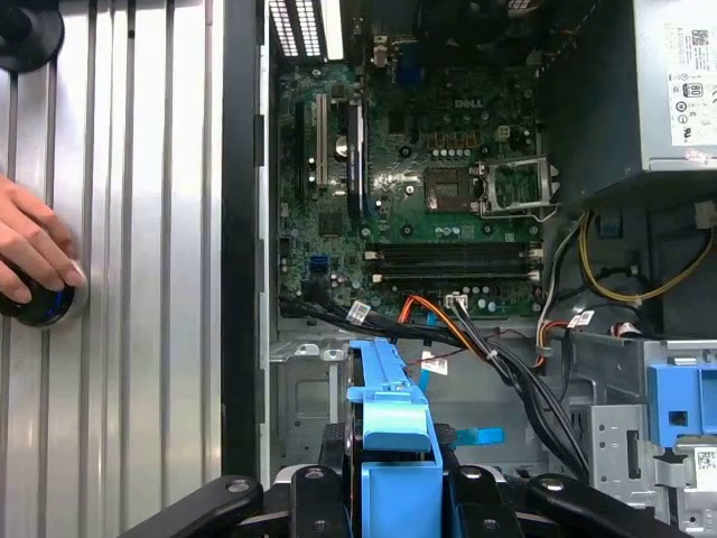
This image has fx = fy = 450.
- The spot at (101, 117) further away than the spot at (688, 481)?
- yep
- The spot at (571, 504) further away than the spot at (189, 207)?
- nope
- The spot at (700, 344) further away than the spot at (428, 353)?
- nope
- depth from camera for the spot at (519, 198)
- 16.1 in
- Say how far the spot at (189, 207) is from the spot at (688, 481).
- 17.4 in
